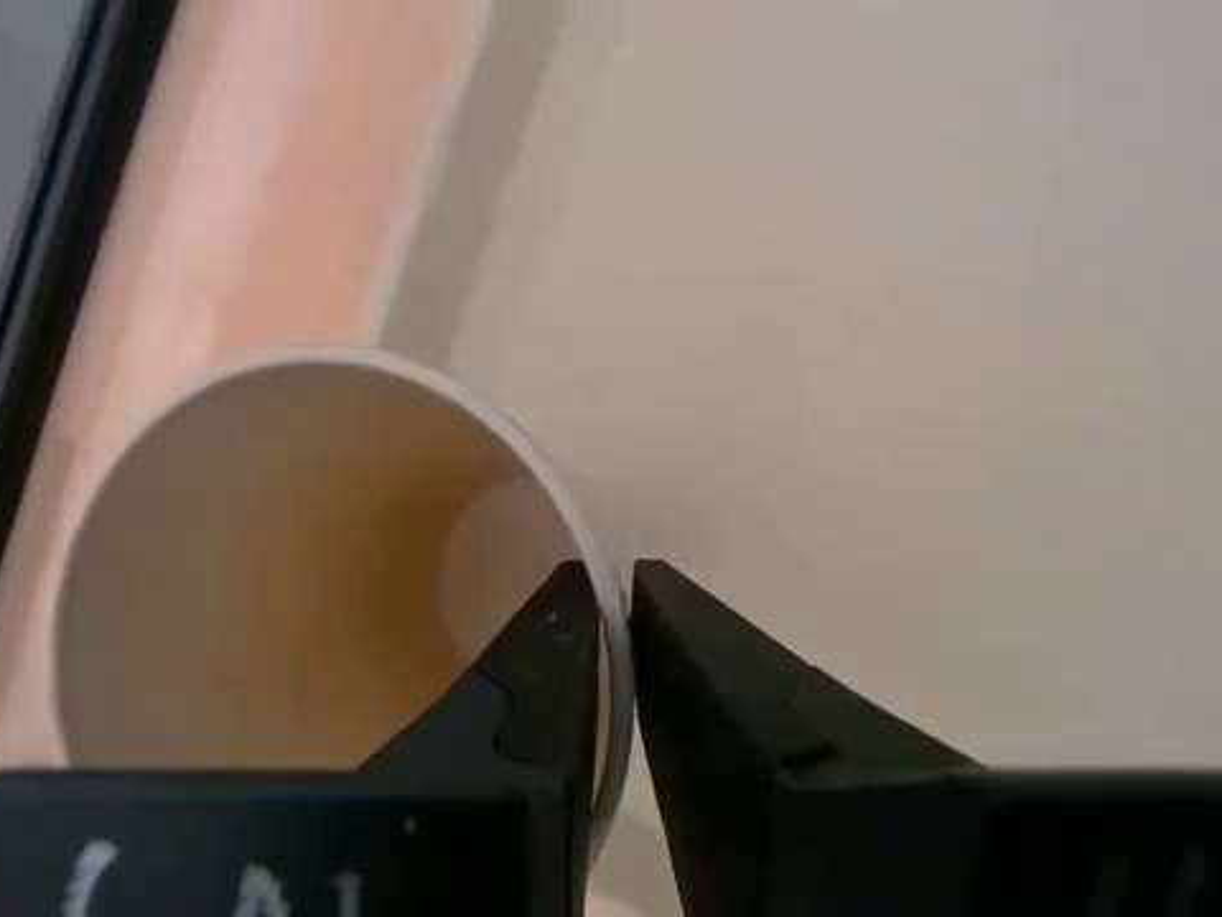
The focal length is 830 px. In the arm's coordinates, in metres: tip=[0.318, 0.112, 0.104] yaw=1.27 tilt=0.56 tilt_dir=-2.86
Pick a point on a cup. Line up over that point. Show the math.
Cup: pixel (332, 523)
Spot straight below the gripper: (722, 585)
Gap right in the picture ≈ -0.062 m
Gap up in the picture ≈ 0.014 m
Picture right, in the arm's axes = (cos(yaw), sin(yaw)) = (cos(1.27), sin(1.27)) = (0.296, 0.955)
Picture up, in the arm's axes = (-sin(yaw), cos(yaw)) = (-0.955, 0.296)
Move = gap right × picture right + gap up × picture up = -0.062 × (0.296, 0.955) + 0.014 × (-0.955, 0.296) = (-0.032, -0.055) m
Goal = tip + move = (0.318, 0.112) + (-0.032, -0.055) = (0.286, 0.057) m
Distance to move = √((-0.032)² + (-0.055)²) = 0.064 m
Lined up before the move (within 0.02 m)? 0.064 ≥ 0.02, so no
